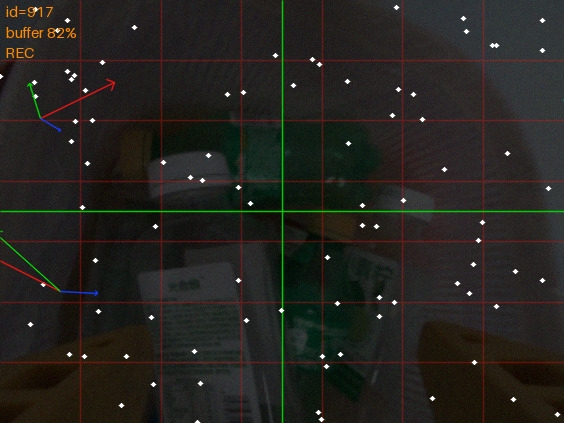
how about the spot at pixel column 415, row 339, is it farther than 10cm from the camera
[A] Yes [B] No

A

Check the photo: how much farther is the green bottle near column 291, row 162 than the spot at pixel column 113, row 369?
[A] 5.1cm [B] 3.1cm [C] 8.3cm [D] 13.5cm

D

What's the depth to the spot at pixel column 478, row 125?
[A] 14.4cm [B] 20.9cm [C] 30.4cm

B

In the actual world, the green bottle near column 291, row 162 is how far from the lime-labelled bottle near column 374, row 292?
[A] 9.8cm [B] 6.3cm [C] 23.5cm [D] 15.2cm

A

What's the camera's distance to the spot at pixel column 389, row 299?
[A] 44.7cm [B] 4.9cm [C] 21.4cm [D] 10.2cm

C

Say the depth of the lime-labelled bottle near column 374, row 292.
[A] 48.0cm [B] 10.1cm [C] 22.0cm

C

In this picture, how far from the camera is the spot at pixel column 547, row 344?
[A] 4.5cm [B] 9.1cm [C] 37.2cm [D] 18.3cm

D

